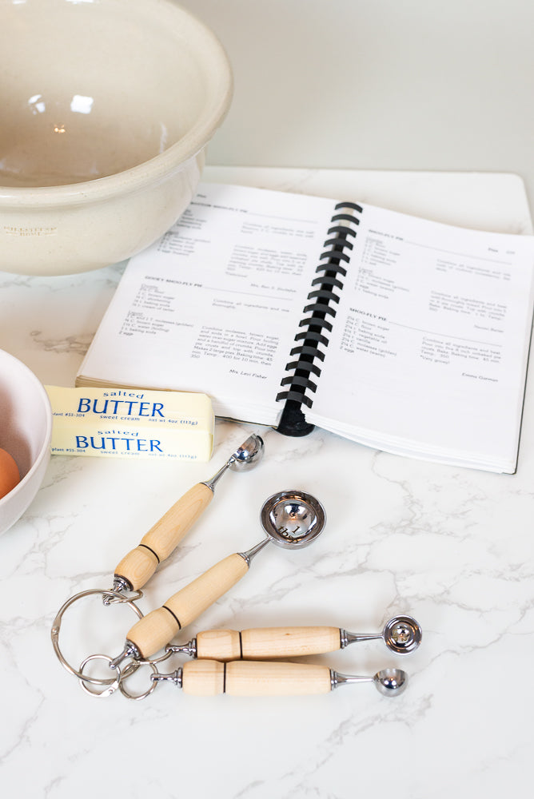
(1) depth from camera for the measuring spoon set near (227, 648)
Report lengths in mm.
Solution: approx. 692 millimetres
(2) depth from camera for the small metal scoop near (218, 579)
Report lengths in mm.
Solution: approx. 720 millimetres
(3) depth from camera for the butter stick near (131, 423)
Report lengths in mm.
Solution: approx. 786 millimetres
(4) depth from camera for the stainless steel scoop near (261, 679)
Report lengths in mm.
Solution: approx. 679 millimetres
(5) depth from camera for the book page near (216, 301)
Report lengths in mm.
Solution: approx. 893 millimetres
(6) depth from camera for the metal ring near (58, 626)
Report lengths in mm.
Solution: approx. 700 millimetres
